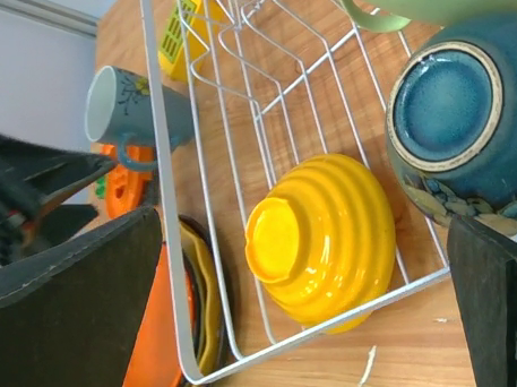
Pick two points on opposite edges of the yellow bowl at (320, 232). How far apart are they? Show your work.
Actual size ≈ 10.0 cm
Edge pixels: (253, 272), (388, 205)
Size in the image = sqrt((388 - 253)^2 + (272 - 205)^2) = 151 px
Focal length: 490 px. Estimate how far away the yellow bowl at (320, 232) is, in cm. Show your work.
Distance = focal length * actual size / size in the image = 490 * 10.0 / 151 = 32.5 cm
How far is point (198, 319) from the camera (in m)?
0.419
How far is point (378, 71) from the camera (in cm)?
37.8
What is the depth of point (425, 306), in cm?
31.4
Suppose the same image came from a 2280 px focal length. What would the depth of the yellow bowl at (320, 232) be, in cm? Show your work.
Distance = focal length * actual size / size in the image = 2280 * 10.0 / 151 = 151.0 cm
